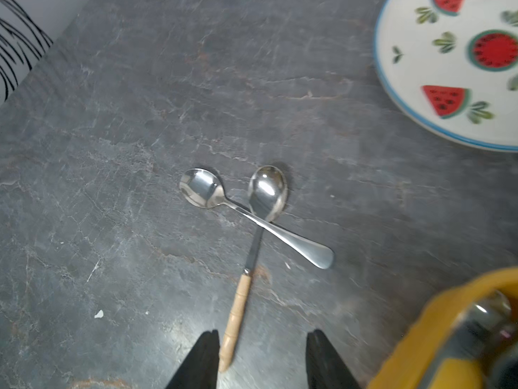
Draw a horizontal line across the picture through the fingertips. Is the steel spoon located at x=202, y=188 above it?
Yes
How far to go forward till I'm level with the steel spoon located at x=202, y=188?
16.2 centimetres
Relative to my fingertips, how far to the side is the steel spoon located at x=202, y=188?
Left: 6.3 centimetres
